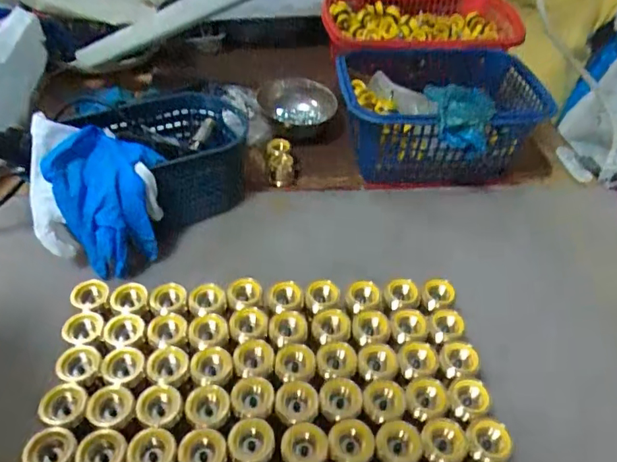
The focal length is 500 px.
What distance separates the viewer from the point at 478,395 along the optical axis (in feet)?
1.213

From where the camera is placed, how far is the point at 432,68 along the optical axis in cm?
75.5

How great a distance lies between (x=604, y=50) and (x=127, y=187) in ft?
3.139

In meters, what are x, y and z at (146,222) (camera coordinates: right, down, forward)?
(-0.161, -0.008, 0.493)

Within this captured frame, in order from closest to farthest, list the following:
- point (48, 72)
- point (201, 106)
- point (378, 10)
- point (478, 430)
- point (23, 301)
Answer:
point (478, 430) → point (23, 301) → point (201, 106) → point (48, 72) → point (378, 10)

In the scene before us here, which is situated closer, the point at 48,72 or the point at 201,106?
the point at 201,106

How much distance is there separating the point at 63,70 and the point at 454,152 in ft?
1.931

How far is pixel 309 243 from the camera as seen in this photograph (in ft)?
1.950

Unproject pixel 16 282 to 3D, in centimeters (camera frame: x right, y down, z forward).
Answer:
(-30.9, 5.4, 52.6)

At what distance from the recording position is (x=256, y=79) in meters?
0.787

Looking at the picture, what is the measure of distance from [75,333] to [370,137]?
384mm

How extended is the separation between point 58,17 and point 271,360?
2.266 ft

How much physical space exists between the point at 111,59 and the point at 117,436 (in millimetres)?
618

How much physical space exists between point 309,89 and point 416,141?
0.216m

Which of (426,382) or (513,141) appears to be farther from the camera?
(513,141)

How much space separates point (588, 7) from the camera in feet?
3.314

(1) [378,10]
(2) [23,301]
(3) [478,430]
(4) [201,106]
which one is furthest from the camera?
(1) [378,10]

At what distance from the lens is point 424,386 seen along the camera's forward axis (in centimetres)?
37.3

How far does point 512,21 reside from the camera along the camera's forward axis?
75.7 centimetres

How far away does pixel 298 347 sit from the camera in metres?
0.394

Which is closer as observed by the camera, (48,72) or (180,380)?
(180,380)

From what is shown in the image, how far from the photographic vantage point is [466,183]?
63.0 cm

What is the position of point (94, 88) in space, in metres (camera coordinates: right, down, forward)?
(-0.326, -0.217, 0.757)
